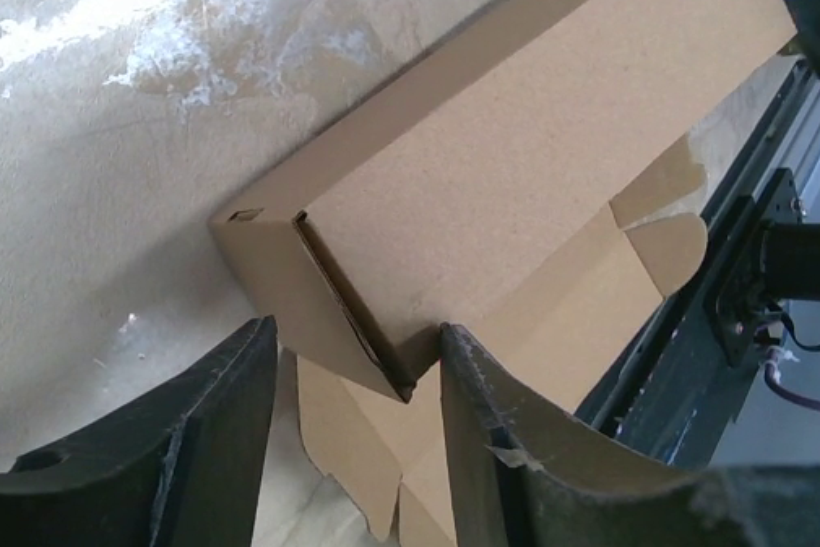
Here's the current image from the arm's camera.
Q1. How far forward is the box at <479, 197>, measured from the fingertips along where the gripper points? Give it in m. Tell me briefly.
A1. 0.027m along the approach axis.

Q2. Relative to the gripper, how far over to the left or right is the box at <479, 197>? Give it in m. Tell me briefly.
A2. For the box at <479, 197>: 0.030m to the right.

